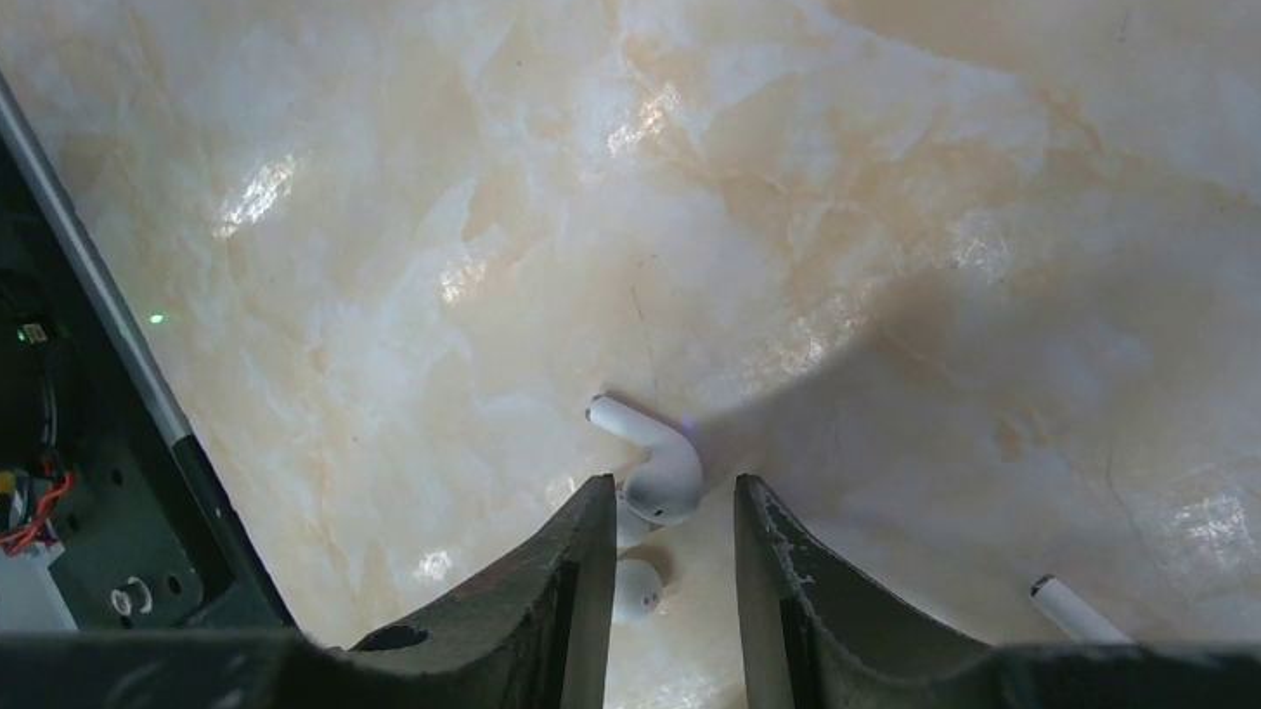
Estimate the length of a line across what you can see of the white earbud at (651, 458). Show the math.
Physical size: about 2.6 cm
Opposite edges: (630, 408), (679, 521)
Size in the image = sqrt((679 - 630)^2 + (521 - 408)^2) = 123 px
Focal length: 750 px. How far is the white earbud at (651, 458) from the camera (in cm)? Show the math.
Depth = focal length * physical size / size in the image = 750 * 2.6 / 123 = 15.9 cm
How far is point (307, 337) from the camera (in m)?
0.201
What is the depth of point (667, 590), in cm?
16.7
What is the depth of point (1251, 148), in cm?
10.4
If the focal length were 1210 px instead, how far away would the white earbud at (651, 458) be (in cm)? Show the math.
Depth = focal length * physical size / size in the image = 1210 * 2.6 / 123 = 25.6 cm
